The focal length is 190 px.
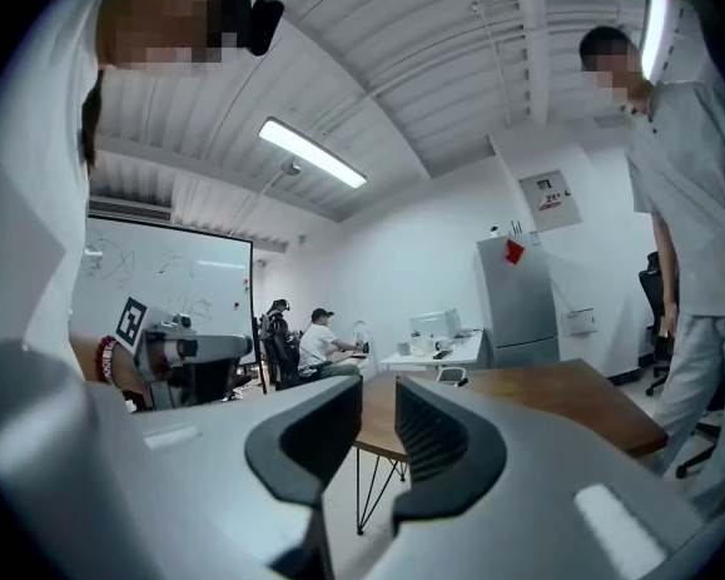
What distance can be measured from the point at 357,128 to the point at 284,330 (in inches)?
87.80

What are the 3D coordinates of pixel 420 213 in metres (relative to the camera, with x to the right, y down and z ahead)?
(0.767, -1.029, 2.349)

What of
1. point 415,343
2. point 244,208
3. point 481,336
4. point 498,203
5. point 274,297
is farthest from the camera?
point 274,297

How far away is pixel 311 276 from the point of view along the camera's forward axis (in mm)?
3692

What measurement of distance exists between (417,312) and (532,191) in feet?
6.229

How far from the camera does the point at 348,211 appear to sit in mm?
3189

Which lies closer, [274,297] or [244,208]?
[244,208]

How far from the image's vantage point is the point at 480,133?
1.629m

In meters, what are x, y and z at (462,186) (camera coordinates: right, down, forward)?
(1.246, -1.310, 1.994)

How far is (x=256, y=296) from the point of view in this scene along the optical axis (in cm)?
494.0

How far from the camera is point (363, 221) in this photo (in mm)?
2952

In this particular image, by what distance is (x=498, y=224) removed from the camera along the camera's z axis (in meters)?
1.726

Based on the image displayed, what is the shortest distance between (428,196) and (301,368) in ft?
8.688

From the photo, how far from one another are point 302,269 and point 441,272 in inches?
111.85

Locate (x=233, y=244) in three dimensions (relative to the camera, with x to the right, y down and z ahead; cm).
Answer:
(-93.8, -31.9, 121.5)

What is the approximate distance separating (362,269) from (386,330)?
98.3 cm

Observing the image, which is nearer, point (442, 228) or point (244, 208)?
point (442, 228)

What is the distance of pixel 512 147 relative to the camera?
1.423 meters

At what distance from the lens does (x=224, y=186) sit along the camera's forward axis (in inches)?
72.30

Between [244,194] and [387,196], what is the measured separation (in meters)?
2.172

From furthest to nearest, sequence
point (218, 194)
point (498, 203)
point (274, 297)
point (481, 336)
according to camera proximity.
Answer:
point (274, 297) → point (218, 194) → point (498, 203) → point (481, 336)

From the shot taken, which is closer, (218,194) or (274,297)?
(218,194)

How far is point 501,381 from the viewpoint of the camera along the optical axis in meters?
0.594
